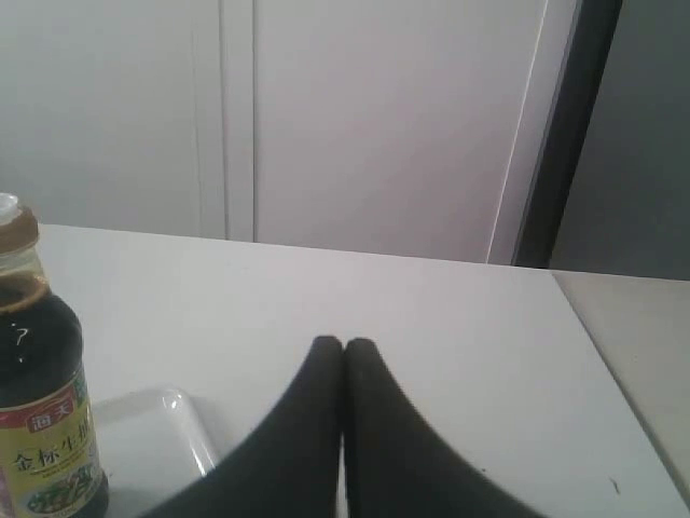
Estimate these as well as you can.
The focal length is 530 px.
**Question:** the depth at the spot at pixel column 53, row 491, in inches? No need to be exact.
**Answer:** 12in from the camera.

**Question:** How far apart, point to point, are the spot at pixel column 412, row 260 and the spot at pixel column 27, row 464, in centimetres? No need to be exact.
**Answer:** Roughly 52cm.

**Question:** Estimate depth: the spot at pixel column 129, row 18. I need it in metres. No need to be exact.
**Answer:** About 0.88m from the camera.

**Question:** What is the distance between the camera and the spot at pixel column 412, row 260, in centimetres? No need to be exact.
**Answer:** It's about 73cm away.

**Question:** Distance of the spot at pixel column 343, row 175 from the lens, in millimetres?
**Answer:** Around 989mm.

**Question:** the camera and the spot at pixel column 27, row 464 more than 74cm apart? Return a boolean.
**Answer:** False

